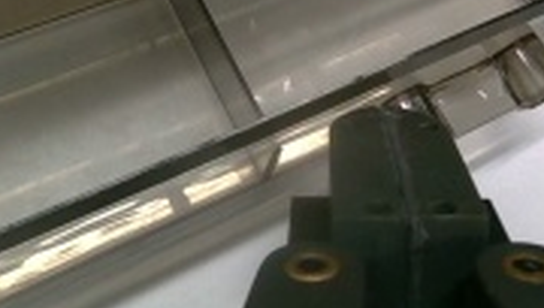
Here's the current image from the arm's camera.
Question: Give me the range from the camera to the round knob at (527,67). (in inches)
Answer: 4.1in

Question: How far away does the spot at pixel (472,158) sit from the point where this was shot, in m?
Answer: 0.129m

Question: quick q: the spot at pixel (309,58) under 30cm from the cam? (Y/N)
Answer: Y

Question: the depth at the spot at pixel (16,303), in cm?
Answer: 10.6cm

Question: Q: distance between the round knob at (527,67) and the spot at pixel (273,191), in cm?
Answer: 4.7cm

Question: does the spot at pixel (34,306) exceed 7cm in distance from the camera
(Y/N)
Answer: Y

